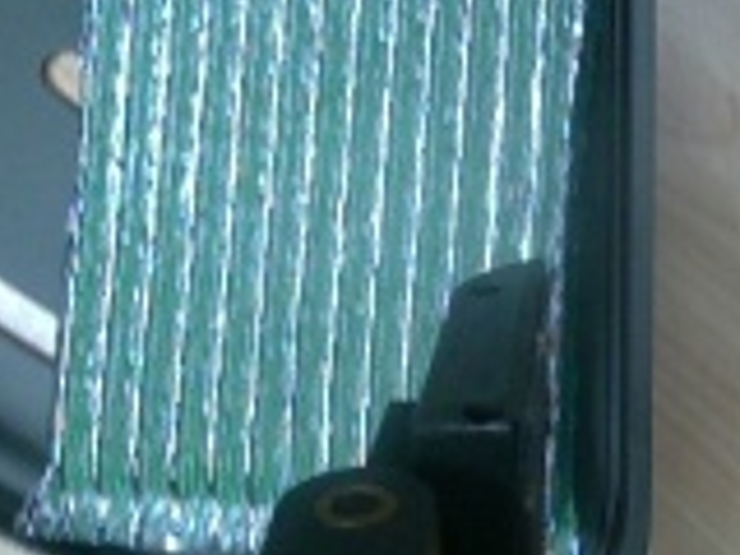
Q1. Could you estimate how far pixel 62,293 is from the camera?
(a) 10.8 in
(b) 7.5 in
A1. b

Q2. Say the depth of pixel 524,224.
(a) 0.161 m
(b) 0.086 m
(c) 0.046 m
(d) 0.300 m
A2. a

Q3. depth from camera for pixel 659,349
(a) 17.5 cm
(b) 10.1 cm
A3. a

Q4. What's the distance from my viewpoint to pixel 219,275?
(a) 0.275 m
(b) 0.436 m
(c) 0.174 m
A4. c

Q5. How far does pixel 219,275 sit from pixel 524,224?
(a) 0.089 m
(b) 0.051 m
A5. b

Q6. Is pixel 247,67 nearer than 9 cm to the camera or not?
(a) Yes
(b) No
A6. b

